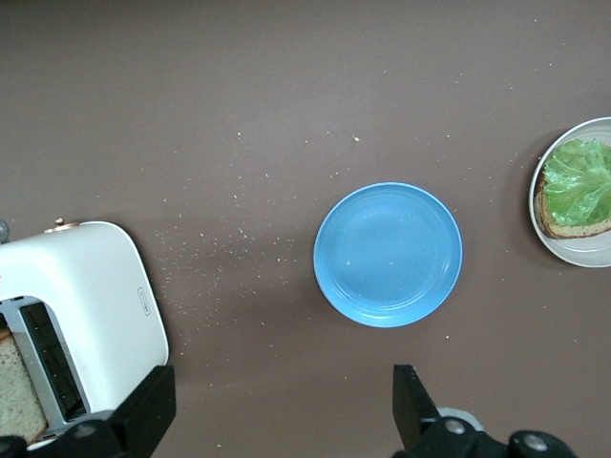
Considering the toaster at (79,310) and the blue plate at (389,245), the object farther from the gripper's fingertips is the blue plate.
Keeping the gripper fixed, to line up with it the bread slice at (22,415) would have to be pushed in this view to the right.
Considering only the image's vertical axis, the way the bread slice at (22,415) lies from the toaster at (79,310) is down.
